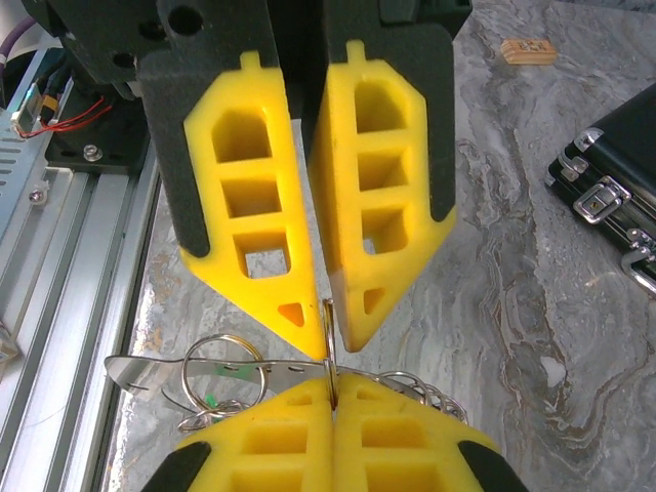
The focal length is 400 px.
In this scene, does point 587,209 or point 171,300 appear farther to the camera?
point 587,209

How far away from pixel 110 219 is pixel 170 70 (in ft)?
0.86

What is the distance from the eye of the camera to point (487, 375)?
0.911 ft

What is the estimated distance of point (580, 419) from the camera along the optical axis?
0.892 ft

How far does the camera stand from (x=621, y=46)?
537mm

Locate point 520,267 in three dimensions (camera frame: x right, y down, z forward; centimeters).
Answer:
(15.7, 1.7, 32.9)

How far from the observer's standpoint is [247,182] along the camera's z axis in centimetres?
7.9

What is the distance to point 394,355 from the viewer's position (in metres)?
0.28

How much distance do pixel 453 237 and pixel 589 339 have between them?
5.05 inches

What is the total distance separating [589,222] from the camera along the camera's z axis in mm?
344

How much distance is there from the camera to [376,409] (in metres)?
0.07

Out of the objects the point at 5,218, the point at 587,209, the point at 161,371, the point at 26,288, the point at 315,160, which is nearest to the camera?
the point at 315,160

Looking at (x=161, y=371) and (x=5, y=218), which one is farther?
(x=5, y=218)

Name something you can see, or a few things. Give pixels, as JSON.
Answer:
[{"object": "keyring", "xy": [408, 386]}]

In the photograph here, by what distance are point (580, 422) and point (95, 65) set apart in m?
0.33

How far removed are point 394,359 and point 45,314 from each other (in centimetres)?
23.0

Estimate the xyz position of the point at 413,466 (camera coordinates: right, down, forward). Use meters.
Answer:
(0.012, 0.032, 0.058)

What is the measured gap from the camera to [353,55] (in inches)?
3.01
